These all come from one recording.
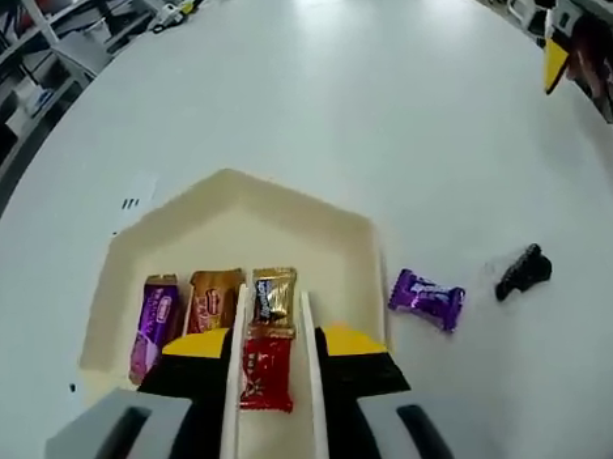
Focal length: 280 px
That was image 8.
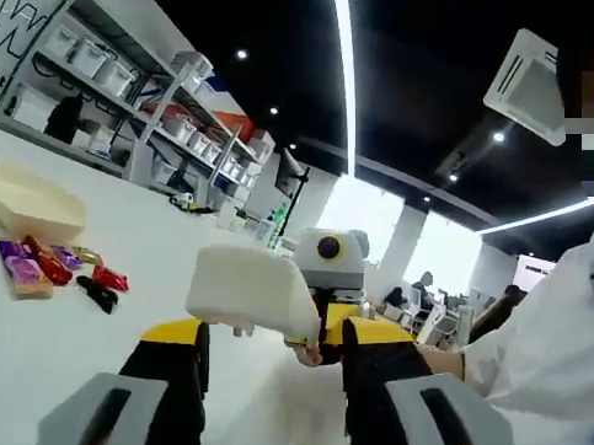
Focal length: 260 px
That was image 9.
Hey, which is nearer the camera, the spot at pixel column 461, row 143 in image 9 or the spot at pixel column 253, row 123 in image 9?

The spot at pixel column 461, row 143 in image 9.

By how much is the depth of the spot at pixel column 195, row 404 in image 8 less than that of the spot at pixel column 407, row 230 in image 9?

559.5 centimetres.

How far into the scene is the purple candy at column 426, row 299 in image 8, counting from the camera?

Roughly 14.1 centimetres.

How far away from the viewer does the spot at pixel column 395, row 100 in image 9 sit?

Roughly 301.3 centimetres.

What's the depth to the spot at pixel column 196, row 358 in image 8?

Roughly 8.0 centimetres.

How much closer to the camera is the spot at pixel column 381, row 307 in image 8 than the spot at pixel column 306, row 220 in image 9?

577.1 centimetres.

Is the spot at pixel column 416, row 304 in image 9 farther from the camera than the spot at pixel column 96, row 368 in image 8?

Yes.

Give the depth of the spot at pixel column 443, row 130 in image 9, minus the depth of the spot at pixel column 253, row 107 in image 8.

285.1 centimetres.

